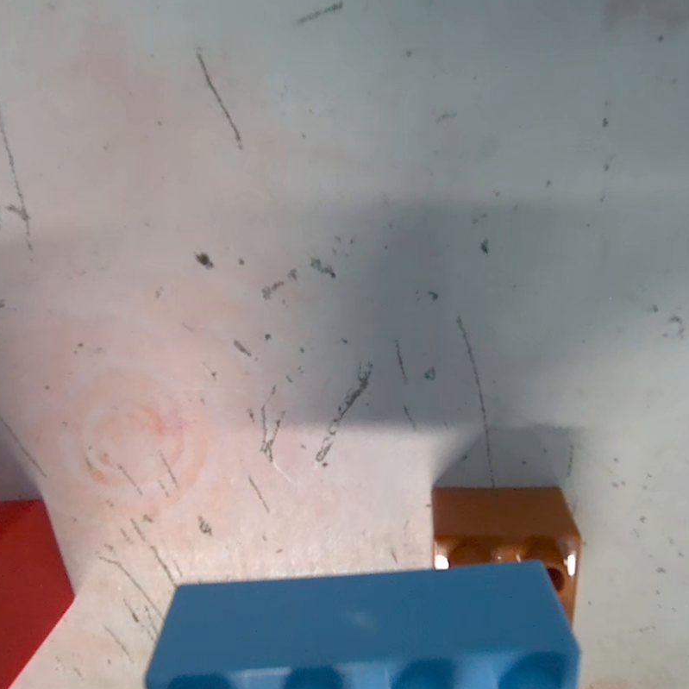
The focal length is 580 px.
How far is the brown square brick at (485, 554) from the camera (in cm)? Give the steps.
Real size ≈ 3.2 cm
Opposite edges: (433, 554), (579, 554)
Size in pixels = 579 - 433 = 146 px
Depth = focal length × real size / size in pixels = 580 × 3.2 / 146 = 12.7 cm
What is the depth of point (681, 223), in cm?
12.1
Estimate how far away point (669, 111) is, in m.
0.11
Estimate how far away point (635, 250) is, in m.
0.12
